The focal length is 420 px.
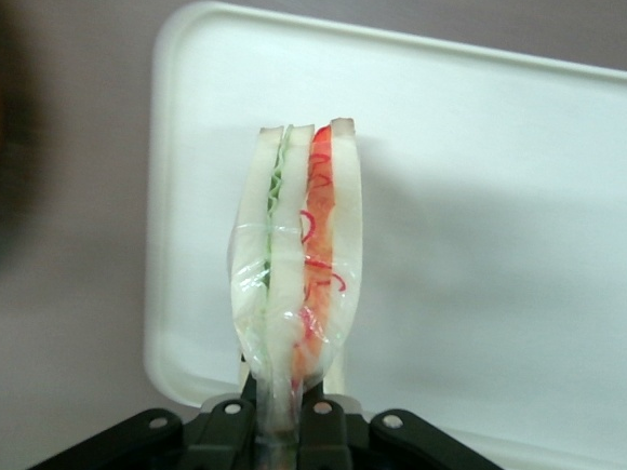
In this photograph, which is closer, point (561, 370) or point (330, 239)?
point (330, 239)

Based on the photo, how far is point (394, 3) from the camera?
0.734 ft

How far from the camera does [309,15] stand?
231mm

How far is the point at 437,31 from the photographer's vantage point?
22.5 centimetres

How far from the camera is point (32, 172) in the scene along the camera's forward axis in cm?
27.8

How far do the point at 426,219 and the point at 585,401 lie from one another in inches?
6.72

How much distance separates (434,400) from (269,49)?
0.836 ft

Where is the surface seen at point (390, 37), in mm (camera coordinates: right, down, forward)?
(42, -107, 227)

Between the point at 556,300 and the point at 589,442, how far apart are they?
115 mm

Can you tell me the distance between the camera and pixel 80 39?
250 mm

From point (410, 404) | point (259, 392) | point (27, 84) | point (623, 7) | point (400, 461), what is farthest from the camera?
point (410, 404)

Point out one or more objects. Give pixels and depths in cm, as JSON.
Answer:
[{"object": "sandwich", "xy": [295, 291], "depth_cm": 13.3}, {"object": "cream tray", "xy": [493, 193], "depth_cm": 24.6}]

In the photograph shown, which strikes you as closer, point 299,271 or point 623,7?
point 299,271

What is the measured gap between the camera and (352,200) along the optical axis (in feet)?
0.485

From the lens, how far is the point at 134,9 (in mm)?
241

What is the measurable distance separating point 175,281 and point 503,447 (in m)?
0.264

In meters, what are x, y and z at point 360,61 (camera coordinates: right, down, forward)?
(0.026, -0.097, 0.234)

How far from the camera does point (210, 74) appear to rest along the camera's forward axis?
24.7 centimetres
